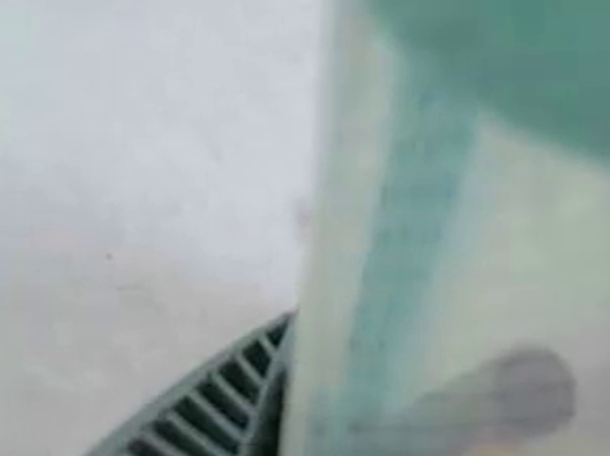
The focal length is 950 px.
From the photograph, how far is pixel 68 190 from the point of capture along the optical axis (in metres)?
0.305

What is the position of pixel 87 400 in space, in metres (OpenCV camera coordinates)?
(-0.056, 0.044, 0.257)

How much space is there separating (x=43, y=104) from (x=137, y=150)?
0.137ft

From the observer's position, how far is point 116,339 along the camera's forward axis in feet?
0.883

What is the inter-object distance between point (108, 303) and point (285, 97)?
0.096 metres

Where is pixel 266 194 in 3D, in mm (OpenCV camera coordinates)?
(-12, -11, 300)

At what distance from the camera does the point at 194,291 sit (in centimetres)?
27.8

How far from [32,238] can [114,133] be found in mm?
47

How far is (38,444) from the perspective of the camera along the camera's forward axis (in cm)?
25.0

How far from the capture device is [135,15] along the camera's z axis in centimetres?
35.9

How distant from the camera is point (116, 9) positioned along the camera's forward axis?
0.361 meters

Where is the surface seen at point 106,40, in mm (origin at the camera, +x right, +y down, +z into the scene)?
(-73, -69, 350)

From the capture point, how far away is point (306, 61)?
337 mm

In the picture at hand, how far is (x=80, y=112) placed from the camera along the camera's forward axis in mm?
326

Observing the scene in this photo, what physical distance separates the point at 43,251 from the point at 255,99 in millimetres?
87

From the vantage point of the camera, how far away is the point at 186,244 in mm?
289

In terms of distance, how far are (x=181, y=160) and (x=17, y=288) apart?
6.4 cm
